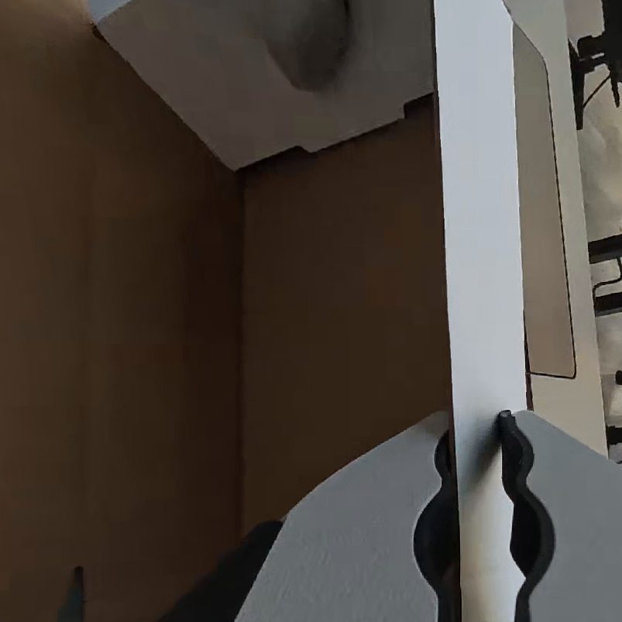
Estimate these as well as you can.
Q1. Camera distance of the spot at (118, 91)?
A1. around 219 mm

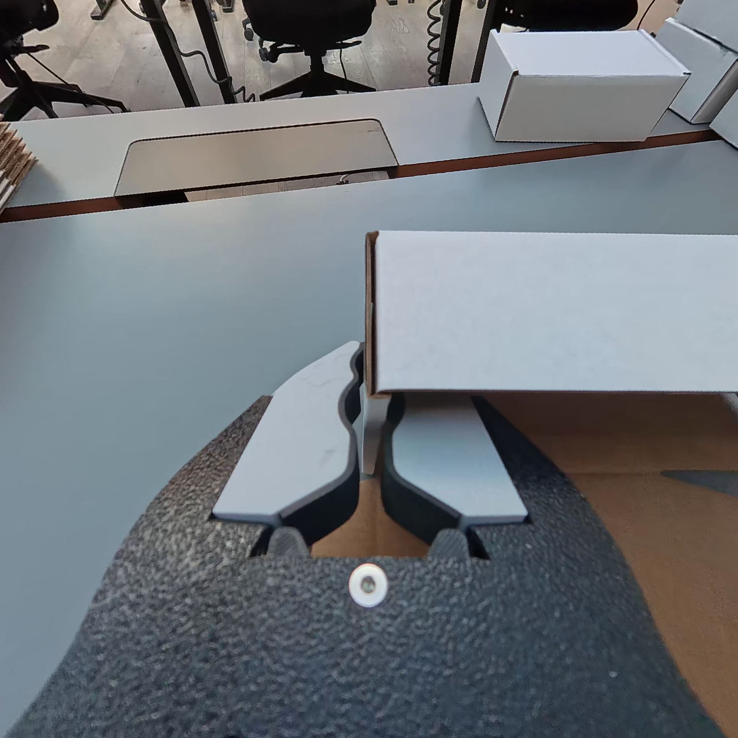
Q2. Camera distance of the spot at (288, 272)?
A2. around 231 mm

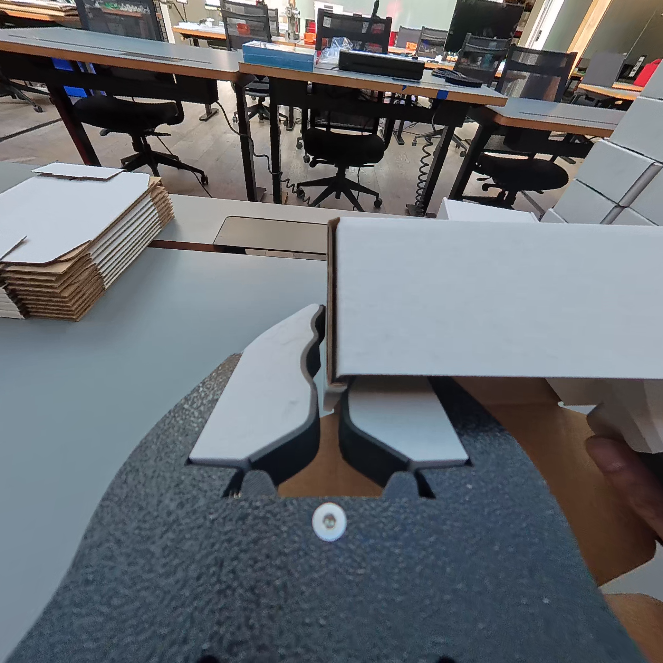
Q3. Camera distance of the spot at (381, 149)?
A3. around 1740 mm

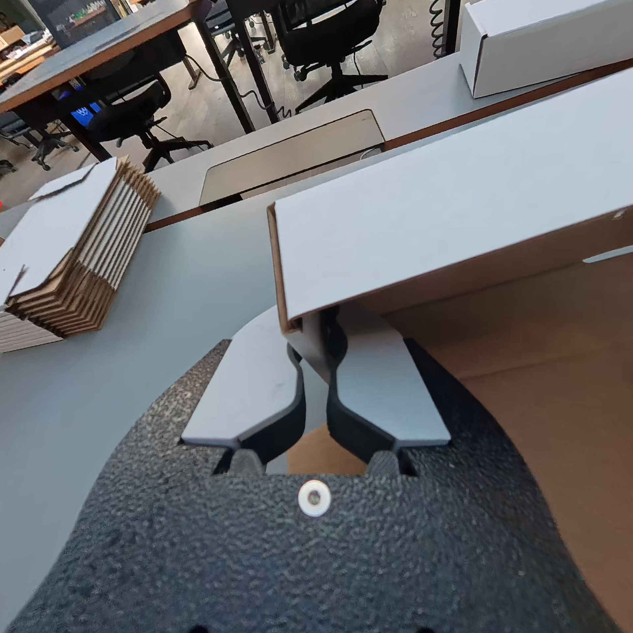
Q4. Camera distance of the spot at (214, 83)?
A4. around 3033 mm

